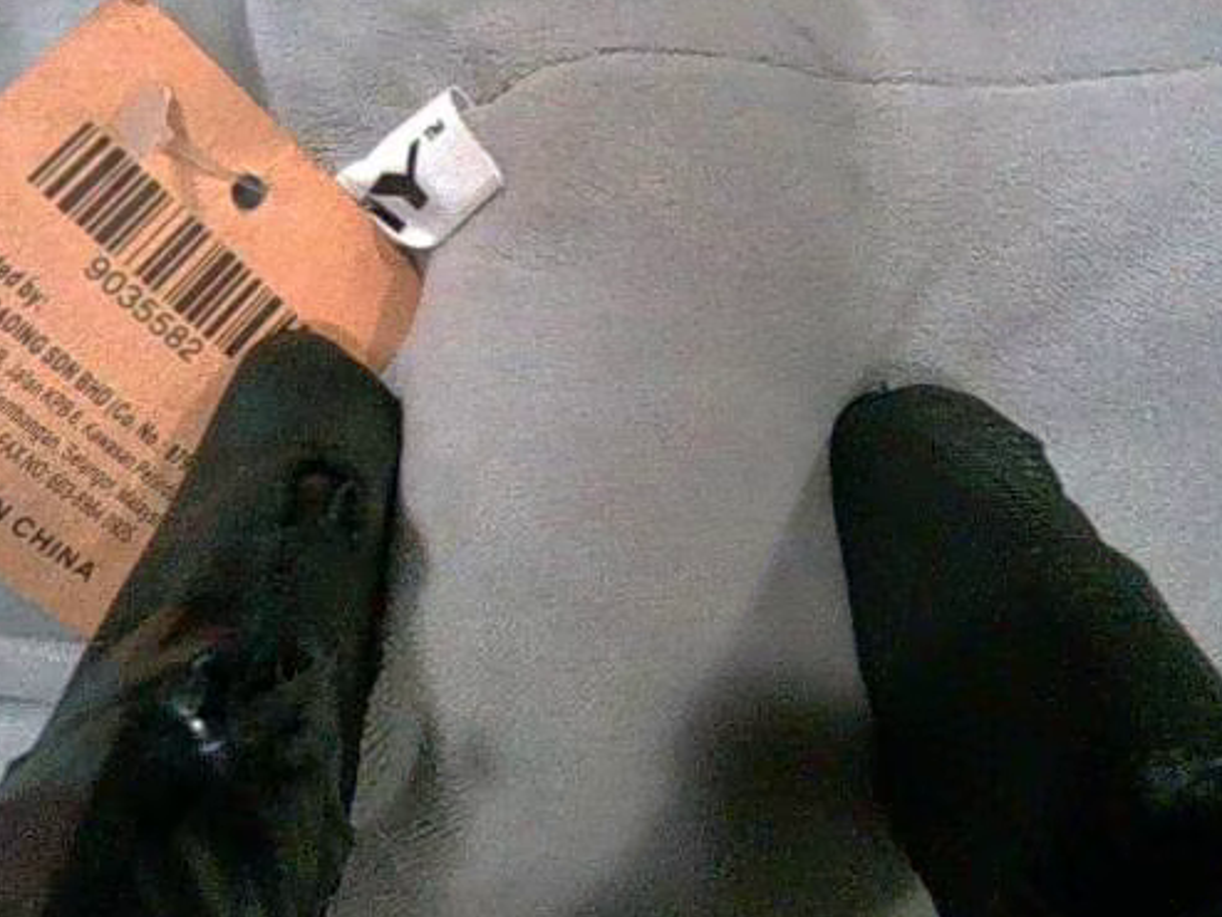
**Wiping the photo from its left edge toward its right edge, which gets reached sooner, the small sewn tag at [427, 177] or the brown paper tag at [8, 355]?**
the brown paper tag

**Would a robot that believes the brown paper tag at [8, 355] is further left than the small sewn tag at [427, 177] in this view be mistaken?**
no

